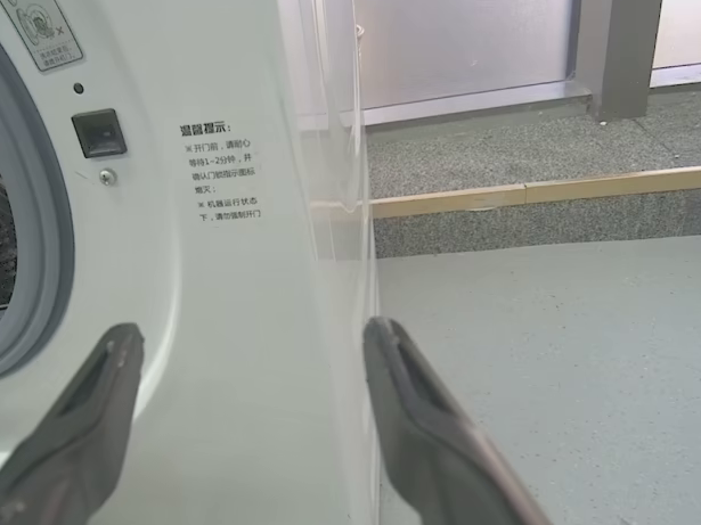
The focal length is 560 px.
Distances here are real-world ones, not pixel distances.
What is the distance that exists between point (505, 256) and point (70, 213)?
838 millimetres

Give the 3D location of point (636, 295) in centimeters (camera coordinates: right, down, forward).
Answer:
(41.9, 4.9, 90.9)

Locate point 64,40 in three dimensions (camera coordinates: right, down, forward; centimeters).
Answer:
(-12.7, -10.0, 23.1)

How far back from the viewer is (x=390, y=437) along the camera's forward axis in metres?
0.088

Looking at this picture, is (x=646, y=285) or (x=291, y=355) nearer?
(x=291, y=355)

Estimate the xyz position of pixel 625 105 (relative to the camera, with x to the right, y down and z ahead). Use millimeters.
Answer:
(511, -297, 1145)

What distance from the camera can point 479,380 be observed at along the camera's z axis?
778mm

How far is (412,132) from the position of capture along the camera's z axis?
1.208 metres

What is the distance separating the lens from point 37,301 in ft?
1.022

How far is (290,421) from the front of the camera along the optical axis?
1.081ft

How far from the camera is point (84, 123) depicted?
251 mm

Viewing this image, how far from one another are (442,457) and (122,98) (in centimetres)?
22.8

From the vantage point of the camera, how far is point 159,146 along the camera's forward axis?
0.794ft

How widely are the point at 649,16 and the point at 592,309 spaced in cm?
55.8

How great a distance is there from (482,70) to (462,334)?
2.117ft

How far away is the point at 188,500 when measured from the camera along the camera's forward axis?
38.2 cm

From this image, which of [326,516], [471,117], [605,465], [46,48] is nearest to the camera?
[46,48]

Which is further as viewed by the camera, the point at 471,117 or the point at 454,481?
the point at 471,117

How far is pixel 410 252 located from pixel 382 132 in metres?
0.318

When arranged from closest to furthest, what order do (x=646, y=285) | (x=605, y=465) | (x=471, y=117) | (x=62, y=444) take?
(x=62, y=444) < (x=605, y=465) < (x=646, y=285) < (x=471, y=117)

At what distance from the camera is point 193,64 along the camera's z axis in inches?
8.63

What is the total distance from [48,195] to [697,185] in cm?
98.7

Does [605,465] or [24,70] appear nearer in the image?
[24,70]
